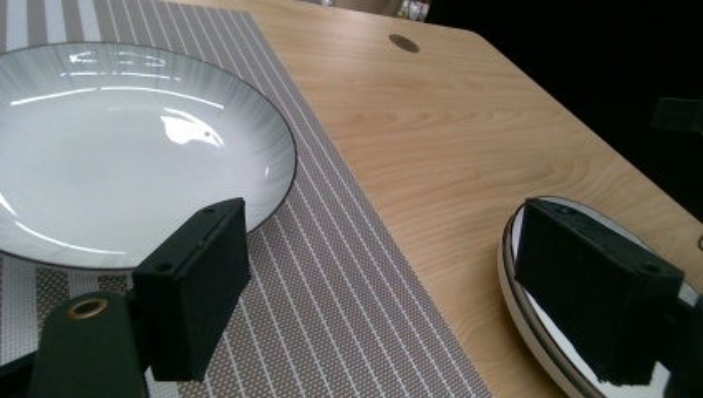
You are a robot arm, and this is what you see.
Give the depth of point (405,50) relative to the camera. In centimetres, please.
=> 51 cm
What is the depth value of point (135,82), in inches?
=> 10 in
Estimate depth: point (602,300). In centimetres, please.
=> 7 cm
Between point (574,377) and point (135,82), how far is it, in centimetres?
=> 33 cm
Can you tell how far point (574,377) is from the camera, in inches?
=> 8 in
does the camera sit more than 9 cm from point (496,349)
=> yes
